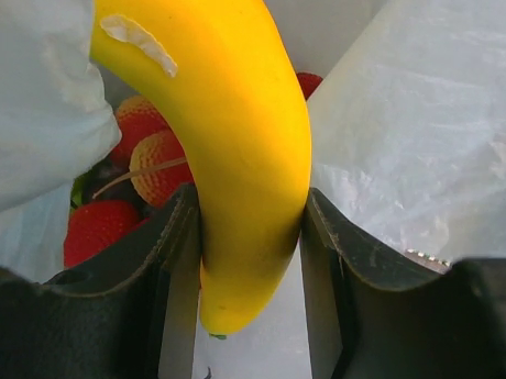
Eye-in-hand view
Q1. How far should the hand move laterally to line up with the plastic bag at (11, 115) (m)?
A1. It comes to 0.06 m to the left.

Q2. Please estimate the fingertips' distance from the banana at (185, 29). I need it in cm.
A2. 7 cm from the fingertips.

